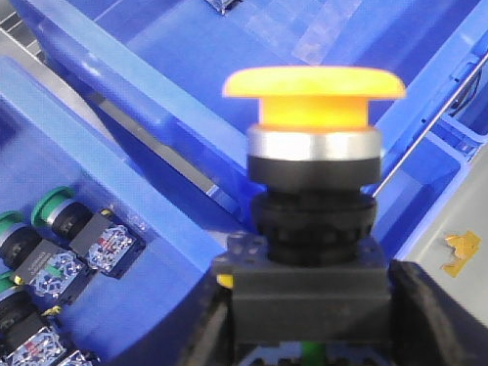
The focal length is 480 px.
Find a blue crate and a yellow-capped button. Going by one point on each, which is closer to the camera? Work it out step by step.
Blue crate: pixel (37, 151), depth ~ 40.4 cm
Yellow-capped button: pixel (326, 99), depth ~ 9.8 cm
Comparison: 9.8 < 40.4
Closer: yellow-capped button
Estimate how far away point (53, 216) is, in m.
0.357
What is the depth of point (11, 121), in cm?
40.6
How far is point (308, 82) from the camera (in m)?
0.092
